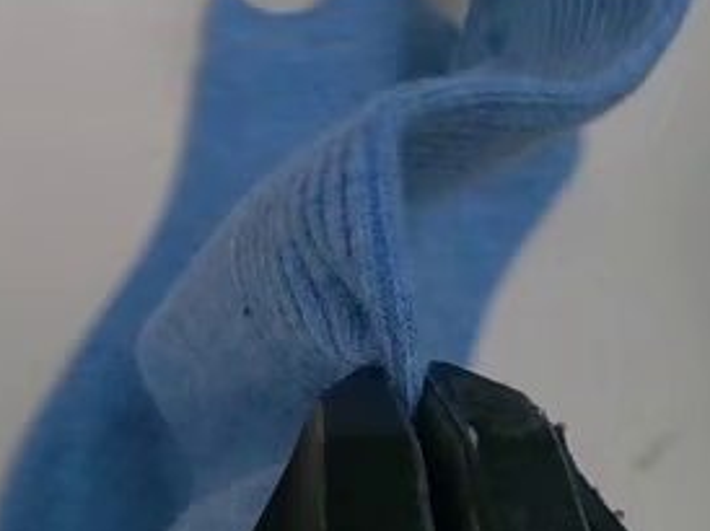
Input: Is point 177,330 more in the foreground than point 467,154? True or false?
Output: false
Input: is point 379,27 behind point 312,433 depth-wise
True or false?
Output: true
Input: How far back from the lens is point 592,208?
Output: 25.5 centimeters from the camera.
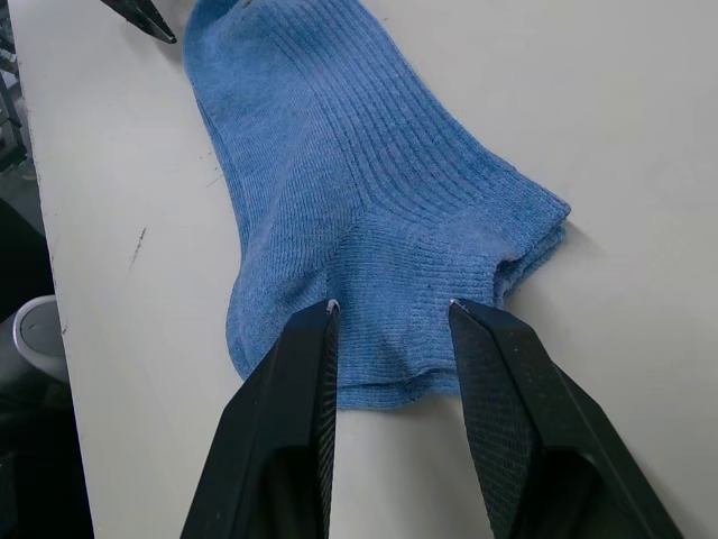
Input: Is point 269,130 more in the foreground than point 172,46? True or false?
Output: true
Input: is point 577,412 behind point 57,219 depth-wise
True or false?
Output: false
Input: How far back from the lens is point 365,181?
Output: 13.8 centimeters from the camera.
